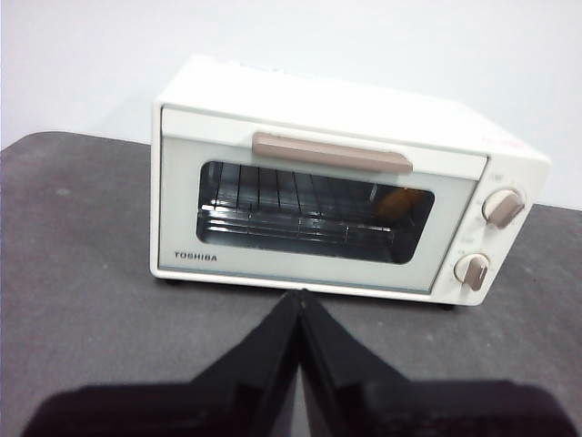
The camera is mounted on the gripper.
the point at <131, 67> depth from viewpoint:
69.8 cm
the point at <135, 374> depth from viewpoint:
34.4 cm
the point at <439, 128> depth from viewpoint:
40.8 cm
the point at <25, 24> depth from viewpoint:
65.2 cm
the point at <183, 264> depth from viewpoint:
41.1 cm
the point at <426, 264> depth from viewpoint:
43.5 cm
